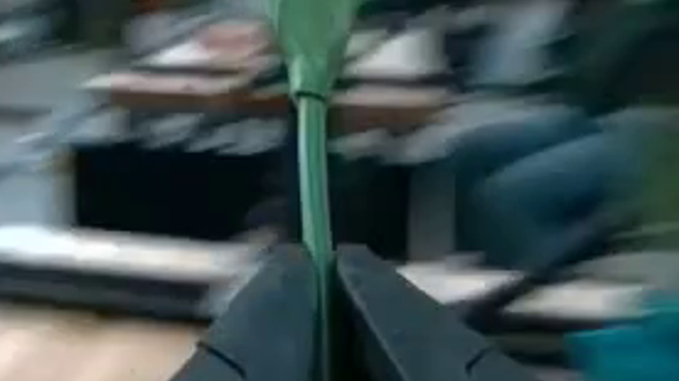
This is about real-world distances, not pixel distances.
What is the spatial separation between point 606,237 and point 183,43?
170.9 cm

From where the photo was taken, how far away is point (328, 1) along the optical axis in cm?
11.8

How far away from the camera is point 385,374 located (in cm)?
7.6

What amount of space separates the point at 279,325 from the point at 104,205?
5.692 feet

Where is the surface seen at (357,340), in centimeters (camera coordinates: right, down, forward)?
(0.2, 1.6, 8.5)

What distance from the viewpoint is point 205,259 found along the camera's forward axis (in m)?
0.865

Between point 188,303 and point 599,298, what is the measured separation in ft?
1.338

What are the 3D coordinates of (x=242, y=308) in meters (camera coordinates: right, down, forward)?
(-0.010, 0.012, 0.083)

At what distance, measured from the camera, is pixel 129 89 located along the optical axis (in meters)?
1.769

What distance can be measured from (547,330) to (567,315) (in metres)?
0.035

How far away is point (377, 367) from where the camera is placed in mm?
78

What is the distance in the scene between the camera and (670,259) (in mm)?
571

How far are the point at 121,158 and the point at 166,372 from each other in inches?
43.04

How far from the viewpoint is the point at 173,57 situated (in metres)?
2.012

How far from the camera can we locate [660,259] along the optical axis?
57.5cm

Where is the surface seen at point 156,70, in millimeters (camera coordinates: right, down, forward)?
(-452, -296, 1906)

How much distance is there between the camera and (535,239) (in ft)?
5.871
